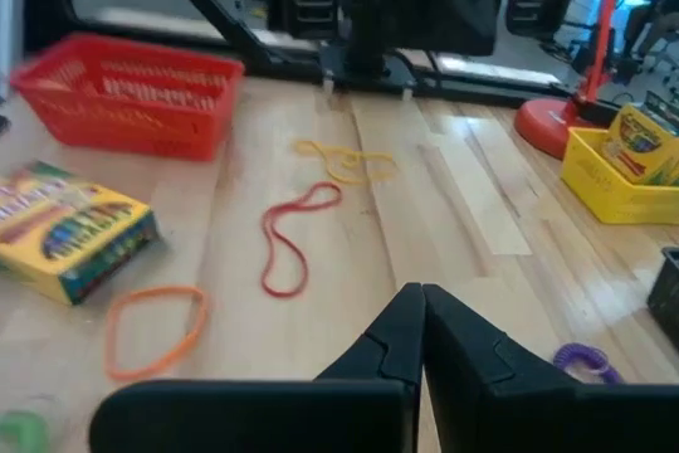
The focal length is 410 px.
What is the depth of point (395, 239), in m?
0.343
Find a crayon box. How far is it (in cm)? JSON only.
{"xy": [72, 228], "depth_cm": 24.7}
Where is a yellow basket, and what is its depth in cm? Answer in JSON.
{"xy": [623, 201], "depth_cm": 39.9}
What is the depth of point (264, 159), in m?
0.390
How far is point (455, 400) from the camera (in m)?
0.072
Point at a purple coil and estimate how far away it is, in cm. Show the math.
Pixel: (575, 352)
Edge pixels: (558, 352), (615, 370)
Span in the image = sqrt((615 - 558)**2 + (370 - 352)**2) = 60 px
Actual span ~ 4.2 cm
Distance = focal length * actual span / span in the image = 410 * 4.2 / 60 = 28.7 cm
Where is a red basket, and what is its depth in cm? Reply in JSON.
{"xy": [142, 82], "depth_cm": 40.8}
